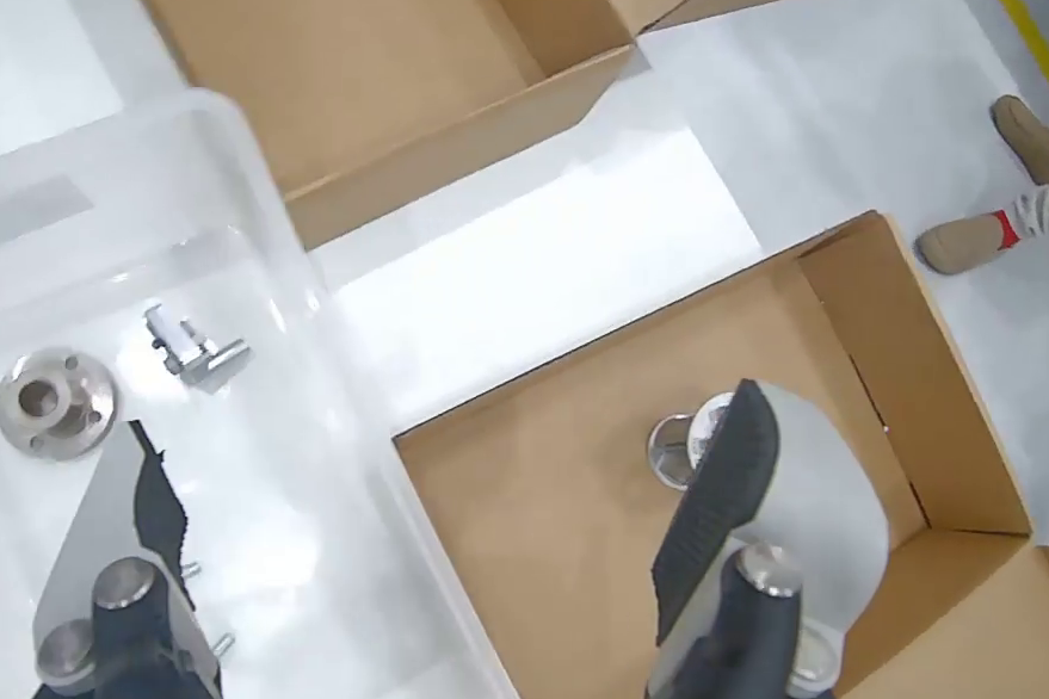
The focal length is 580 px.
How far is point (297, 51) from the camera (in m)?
0.334
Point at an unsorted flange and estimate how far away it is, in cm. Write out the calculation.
Pixel: (57, 399)
Edge pixels: (56, 350), (56, 461)
Span in pixels = 461 − 350 = 111 px
Actual span ≈ 5.6 cm
Depth = focal length × actual span ÷ span in pixels = 580 × 5.6 ÷ 111 = 29.3 cm
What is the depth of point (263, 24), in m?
0.332
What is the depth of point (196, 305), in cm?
30.8
